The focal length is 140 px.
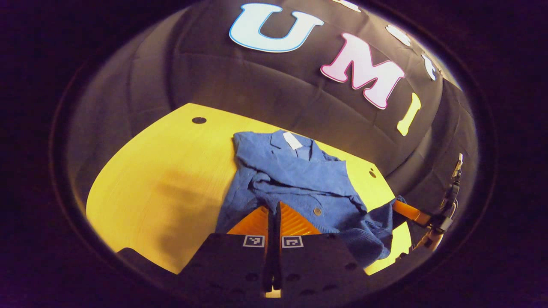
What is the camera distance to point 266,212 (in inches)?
4.86

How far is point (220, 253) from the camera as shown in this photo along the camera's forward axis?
0.052m

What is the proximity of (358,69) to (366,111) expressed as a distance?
19.6 cm

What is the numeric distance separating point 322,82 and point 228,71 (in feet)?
1.060

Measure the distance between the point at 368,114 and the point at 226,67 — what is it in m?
0.568

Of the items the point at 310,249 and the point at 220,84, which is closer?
the point at 310,249

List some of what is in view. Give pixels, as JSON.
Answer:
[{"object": "blue garment", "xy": [295, 179]}, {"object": "button", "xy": [317, 211]}, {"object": "white tag", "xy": [293, 140]}, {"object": "yellow wooden table", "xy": [162, 188]}]

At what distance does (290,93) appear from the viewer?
42.6 centimetres

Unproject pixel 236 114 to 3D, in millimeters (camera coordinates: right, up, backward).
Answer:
(-141, 186, -485)

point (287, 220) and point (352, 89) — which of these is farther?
point (352, 89)

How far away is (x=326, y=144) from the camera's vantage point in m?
0.573

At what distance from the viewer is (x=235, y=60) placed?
0.327 meters

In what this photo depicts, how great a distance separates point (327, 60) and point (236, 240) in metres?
0.539

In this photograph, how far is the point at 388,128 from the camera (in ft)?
1.534

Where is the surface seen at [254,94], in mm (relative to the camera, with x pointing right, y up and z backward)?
(-63, 246, -429)

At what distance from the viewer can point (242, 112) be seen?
0.481 metres

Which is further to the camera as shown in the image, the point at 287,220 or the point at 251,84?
the point at 251,84

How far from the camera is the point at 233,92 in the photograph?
1.367 ft
